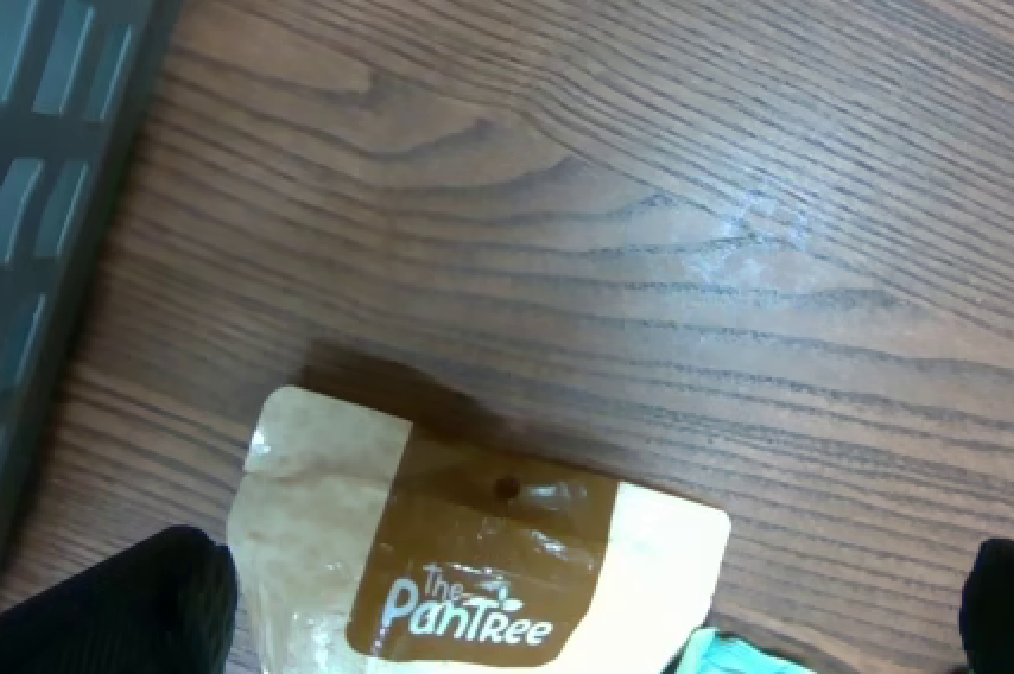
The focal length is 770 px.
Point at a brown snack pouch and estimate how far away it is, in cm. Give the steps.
Pixel: (478, 582)
Opposite edges: (228, 538), (666, 663)
Size in the image = √((666 - 228)² + (663 - 538)²) = 455 px
Real size ≈ 14.3 cm
Distance = focal length × real size / size in the image = 770 × 14.3 / 455 = 24.2 cm
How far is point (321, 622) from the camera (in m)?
0.22
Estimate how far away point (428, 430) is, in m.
0.24
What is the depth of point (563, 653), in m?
0.24
